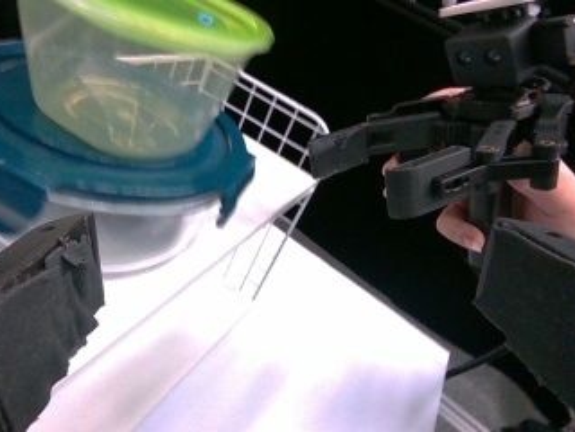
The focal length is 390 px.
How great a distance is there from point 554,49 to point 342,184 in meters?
1.127

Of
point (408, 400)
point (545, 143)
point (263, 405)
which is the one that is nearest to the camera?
point (545, 143)

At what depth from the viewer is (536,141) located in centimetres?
20.1

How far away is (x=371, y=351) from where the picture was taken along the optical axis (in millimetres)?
522

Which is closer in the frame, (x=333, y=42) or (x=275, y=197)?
(x=275, y=197)

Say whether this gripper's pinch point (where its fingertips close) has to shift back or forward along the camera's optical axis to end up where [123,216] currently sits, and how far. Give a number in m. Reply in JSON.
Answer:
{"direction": "forward", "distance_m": 0.060}

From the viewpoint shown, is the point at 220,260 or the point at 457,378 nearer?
the point at 220,260

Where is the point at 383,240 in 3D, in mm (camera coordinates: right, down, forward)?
(324, 83, 1364)

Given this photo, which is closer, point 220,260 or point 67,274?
point 67,274

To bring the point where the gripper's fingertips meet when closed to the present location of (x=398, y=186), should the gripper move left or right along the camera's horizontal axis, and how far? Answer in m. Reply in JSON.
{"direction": "right", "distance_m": 0.049}

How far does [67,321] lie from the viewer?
2.87 inches

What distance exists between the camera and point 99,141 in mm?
157

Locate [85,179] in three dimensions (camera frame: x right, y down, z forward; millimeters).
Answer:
(-76, -14, 141)

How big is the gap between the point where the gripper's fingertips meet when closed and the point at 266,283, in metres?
0.435

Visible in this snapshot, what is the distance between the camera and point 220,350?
0.425m

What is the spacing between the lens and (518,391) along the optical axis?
1.589 meters

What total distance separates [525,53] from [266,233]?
1.541ft

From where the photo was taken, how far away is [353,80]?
1177 mm

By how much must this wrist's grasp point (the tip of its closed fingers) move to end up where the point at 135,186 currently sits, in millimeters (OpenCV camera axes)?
(-61, -19, 38)

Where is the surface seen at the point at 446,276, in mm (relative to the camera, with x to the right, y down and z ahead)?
(519, 198, 1330)

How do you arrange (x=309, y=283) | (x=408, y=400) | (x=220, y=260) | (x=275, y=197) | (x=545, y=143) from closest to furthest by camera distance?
(x=545, y=143) → (x=220, y=260) → (x=275, y=197) → (x=408, y=400) → (x=309, y=283)

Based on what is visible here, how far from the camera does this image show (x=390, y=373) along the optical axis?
19.93 inches

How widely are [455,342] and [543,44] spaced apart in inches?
54.85

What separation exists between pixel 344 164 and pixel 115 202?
15.4 cm

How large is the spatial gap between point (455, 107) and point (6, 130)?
24.2 centimetres

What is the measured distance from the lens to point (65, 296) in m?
0.072

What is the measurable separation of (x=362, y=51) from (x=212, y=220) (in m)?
1.023
